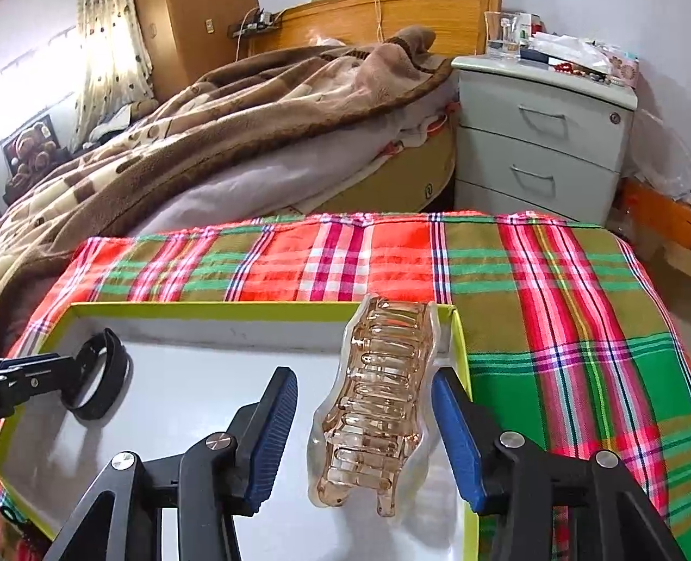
* **camera range to the clip @ [375, 406] (centimetres):** 10.1
* **Distance (the spot at [543, 471], the clip @ [375, 406]) (centimetres):** 5.6
* **distance from the spot at [291, 225] to the spot at [303, 454] (centimetres):** 18.0
* **the spot at [536, 178] range from camera (centimetres):** 61.1
* **the spot at [536, 178] to the spot at [580, 107] straight line (centimetres):** 19.5
